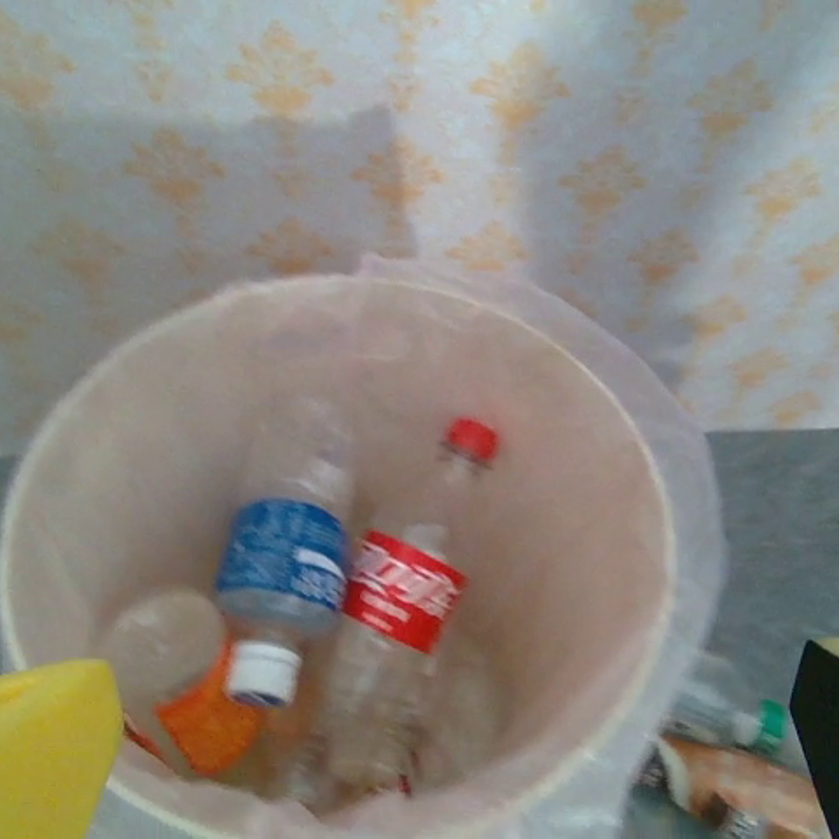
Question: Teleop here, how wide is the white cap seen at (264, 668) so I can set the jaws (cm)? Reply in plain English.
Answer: The span of the white cap seen at (264, 668) from edge to edge is 2.9 cm.

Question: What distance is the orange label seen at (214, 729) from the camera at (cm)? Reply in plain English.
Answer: In this image, the depth of the orange label seen at (214, 729) is roughly 31.9 cm.

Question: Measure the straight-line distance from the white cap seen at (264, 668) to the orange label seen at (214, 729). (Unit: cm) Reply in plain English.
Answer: Measured point to point, the white cap seen at (264, 668) and the orange label seen at (214, 729) are 4.3 cm apart.

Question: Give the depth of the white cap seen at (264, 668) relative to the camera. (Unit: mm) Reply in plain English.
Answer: The distance between the lens and the white cap seen at (264, 668) is 309 mm.

